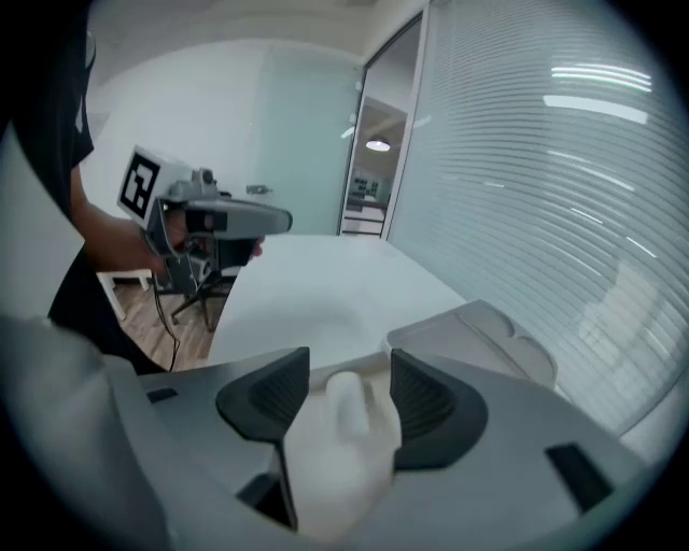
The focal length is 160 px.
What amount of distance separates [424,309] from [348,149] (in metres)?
1.54

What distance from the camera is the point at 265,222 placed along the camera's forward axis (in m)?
0.15

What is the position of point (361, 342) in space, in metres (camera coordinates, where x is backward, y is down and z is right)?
(-0.257, 0.120, 0.022)

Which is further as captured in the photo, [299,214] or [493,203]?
[299,214]

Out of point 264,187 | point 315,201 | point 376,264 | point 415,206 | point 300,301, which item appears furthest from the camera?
point 315,201

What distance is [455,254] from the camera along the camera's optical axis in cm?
47.5

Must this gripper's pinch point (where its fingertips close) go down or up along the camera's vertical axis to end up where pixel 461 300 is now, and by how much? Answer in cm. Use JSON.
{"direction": "down", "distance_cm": 3.5}

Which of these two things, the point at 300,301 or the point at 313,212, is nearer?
the point at 300,301

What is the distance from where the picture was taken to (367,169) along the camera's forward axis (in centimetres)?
200.2

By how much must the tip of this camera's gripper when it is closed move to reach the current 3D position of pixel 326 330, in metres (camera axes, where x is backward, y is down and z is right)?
(-0.163, 0.051, -0.030)

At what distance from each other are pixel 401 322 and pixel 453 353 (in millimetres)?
156

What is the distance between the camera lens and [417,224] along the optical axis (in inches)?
25.04

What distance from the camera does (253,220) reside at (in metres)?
0.14

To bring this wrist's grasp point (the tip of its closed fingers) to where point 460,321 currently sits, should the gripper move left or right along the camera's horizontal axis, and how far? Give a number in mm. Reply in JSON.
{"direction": "right", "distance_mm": 173}

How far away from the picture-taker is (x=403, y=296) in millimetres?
397

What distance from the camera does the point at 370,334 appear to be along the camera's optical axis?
277 millimetres

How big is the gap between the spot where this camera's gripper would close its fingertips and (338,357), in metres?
0.14

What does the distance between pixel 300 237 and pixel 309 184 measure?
95.3cm

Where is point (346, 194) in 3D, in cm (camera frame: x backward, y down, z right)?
(-150.1, -74.6, -1.9)

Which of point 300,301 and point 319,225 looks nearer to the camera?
point 300,301

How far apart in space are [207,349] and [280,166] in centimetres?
155.8

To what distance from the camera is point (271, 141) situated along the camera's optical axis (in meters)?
1.07

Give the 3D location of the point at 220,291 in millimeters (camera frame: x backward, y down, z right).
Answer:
(-1284, 191, -1192)

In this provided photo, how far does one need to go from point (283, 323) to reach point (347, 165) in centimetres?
154.7

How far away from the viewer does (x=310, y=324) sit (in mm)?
276

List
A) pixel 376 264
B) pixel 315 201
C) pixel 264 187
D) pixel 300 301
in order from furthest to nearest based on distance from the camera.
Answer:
pixel 315 201 > pixel 264 187 > pixel 376 264 > pixel 300 301

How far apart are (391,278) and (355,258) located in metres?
0.15
